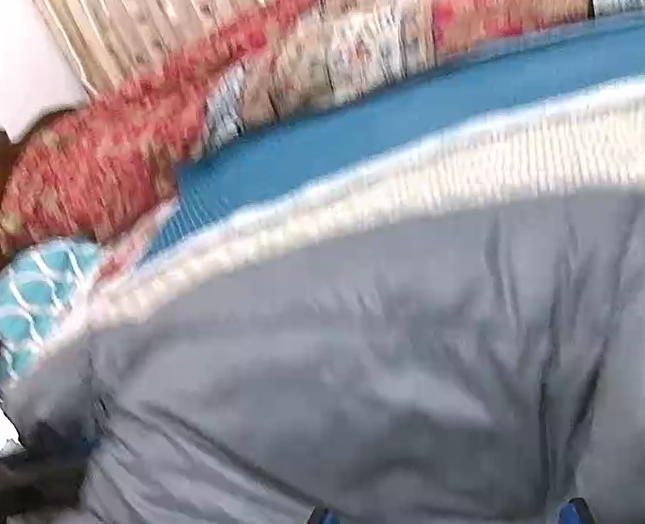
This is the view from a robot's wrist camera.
**Question:** Find the distance between pixel (121, 160) and the camera.
**Answer:** About 105.3 centimeters from the camera.

**Question:** distance camera pixel (381, 95)
**Answer:** I'd say 76.7 centimeters.

**Question:** does pixel (227, 36) sit closer to the lens than pixel (326, 140) does
**Answer:** No.

**Question:** Tell me the distance between the camera and pixel (99, 165).
**Answer:** I'd say 109.2 centimeters.

